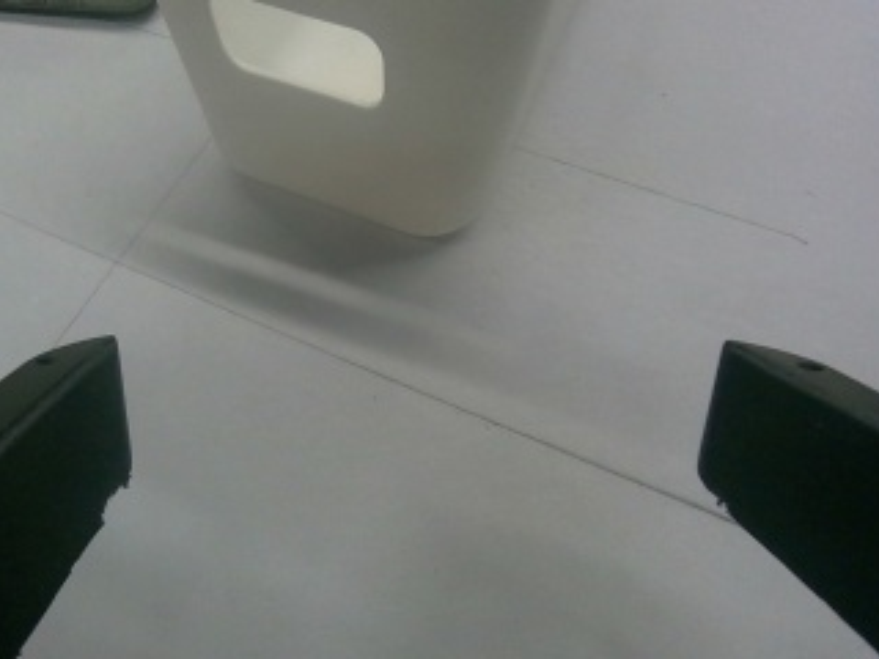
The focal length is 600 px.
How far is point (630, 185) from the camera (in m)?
0.193
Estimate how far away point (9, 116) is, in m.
0.215
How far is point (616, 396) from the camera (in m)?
0.162
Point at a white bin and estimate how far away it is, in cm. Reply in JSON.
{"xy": [418, 100], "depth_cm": 12.7}
